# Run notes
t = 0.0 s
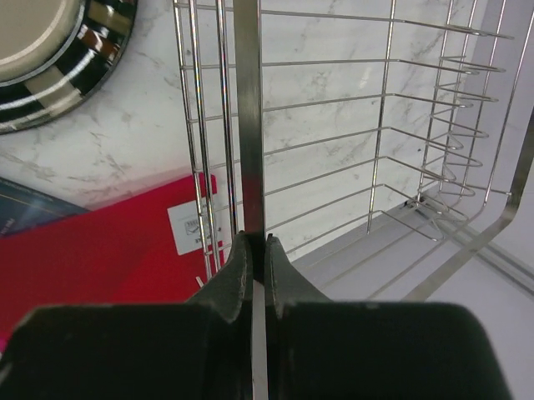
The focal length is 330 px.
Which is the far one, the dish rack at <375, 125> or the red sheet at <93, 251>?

The dish rack.

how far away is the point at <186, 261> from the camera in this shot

37.9 centimetres.

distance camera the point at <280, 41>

31.1 centimetres.

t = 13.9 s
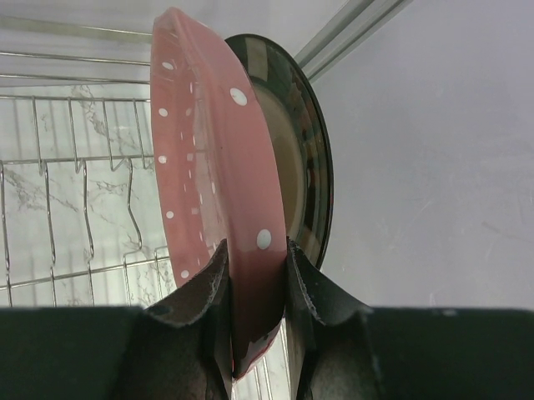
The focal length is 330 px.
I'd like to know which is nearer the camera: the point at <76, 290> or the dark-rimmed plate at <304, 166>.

The dark-rimmed plate at <304, 166>.

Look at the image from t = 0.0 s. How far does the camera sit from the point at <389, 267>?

57.5 centimetres.

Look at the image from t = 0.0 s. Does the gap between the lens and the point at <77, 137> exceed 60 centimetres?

No.

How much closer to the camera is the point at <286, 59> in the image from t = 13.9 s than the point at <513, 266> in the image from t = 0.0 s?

32.3 centimetres.

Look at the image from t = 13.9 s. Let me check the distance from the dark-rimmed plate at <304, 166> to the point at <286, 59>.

6.6 centimetres.

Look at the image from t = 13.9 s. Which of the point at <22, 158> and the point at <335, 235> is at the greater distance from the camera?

The point at <335, 235>.

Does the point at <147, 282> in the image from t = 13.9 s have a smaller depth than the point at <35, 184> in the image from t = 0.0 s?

No.

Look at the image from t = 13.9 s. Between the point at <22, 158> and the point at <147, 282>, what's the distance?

17.3 centimetres.

